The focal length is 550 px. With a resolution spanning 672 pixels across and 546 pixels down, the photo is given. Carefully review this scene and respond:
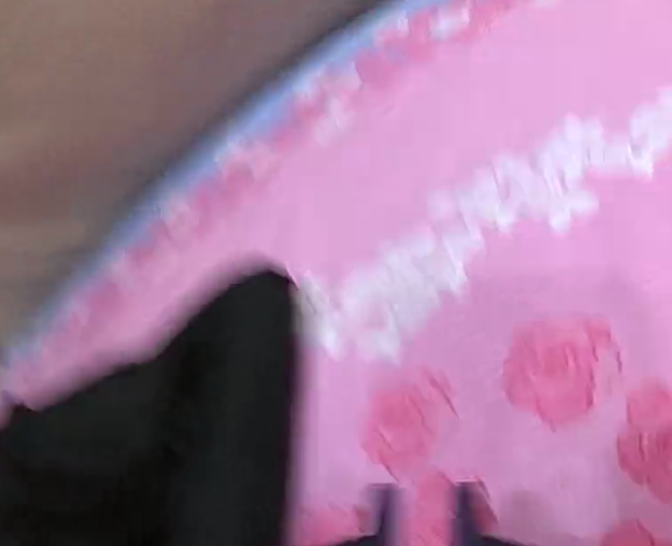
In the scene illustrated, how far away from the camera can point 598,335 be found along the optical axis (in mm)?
152

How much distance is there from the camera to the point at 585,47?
0.889 ft

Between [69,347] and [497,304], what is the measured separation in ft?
1.775

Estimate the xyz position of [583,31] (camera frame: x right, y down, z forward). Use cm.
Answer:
(14.1, -15.3, 28.5)

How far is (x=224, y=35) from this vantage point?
495 millimetres

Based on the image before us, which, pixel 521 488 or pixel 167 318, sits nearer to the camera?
pixel 521 488

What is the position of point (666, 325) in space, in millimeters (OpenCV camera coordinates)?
(96, 13, 138)

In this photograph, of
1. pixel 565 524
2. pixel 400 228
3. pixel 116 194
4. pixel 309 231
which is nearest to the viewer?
pixel 565 524

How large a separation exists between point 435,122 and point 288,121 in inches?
8.52

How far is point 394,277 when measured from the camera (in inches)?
9.41

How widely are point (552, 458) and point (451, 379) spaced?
50mm

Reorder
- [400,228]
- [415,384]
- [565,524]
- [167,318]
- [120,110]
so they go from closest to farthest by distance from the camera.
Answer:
[565,524], [415,384], [400,228], [167,318], [120,110]

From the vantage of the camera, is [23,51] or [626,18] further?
[23,51]

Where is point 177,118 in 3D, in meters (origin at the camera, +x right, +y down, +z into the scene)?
(-0.175, -0.170, 0.564)

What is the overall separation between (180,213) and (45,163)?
18.9 cm

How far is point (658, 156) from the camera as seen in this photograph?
183 millimetres

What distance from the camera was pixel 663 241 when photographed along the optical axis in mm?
157

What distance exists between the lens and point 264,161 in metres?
0.481

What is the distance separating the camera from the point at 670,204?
165 mm

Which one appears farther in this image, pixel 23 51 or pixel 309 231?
pixel 23 51

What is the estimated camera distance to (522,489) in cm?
13.6

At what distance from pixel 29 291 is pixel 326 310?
0.684 meters

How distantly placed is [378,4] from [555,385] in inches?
19.03
